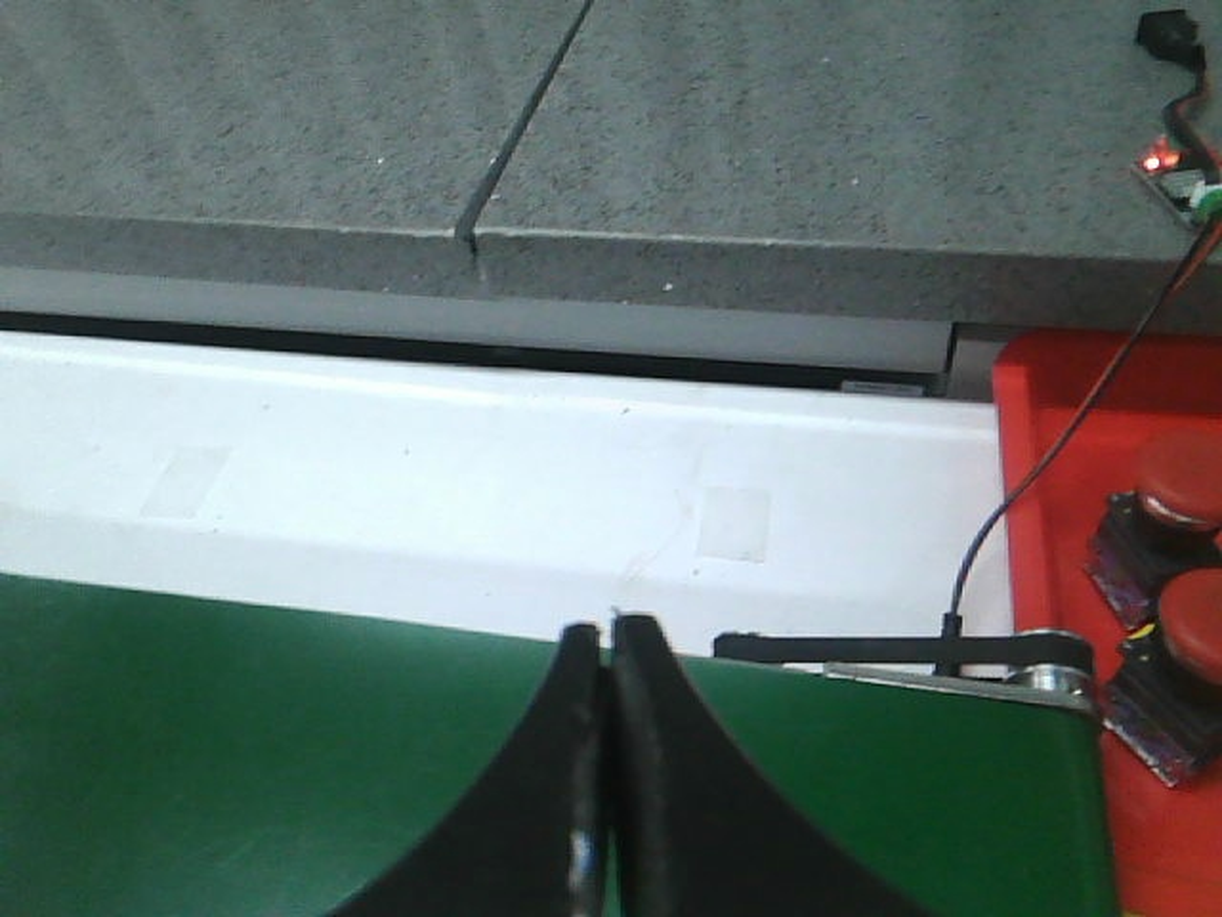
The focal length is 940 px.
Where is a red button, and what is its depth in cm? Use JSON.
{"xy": [1190, 602], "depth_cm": 28.2}
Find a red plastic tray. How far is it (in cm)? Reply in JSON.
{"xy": [1169, 386], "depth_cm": 41.7}
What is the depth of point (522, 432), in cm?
47.3
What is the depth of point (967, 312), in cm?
40.1
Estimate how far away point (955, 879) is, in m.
0.25
